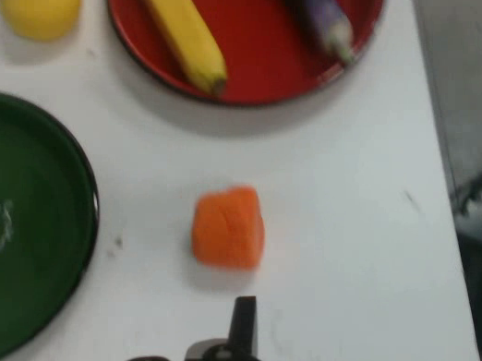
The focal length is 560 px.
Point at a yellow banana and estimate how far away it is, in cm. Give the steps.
Location: (181, 24)
Endpoints: (171, 48), (208, 28)
Apparent size = sqrt((208 - 171)**2 + (48 - 28)**2) = 42 px
Actual size ~ 3.3 cm
Depth = focal length * actual size / apparent size = 560 * 3.3 / 42 = 44.0 cm
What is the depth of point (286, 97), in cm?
44.9
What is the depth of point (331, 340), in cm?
42.6
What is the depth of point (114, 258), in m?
0.442
